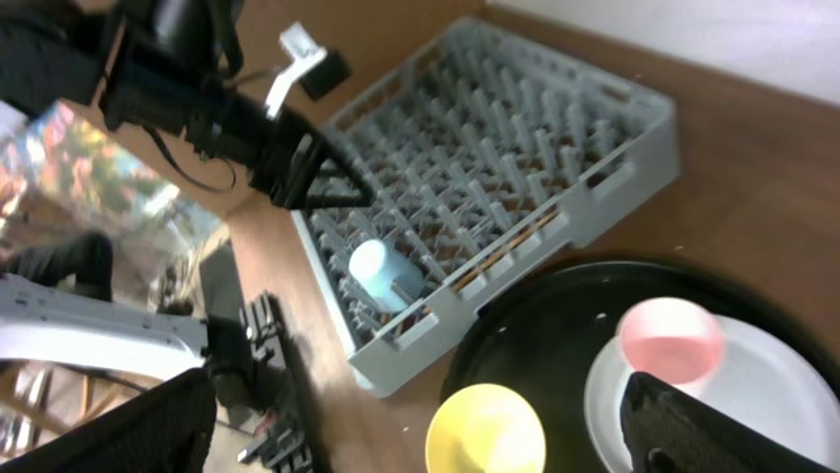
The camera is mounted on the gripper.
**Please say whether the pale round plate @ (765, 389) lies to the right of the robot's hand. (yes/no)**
yes

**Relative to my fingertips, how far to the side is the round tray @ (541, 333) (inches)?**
right 5.6 in

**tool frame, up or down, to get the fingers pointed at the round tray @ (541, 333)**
down

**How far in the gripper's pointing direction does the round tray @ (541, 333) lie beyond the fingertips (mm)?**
approximately 330 mm

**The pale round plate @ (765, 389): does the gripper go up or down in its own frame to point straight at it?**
down

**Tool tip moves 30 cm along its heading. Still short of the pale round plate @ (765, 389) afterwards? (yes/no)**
no

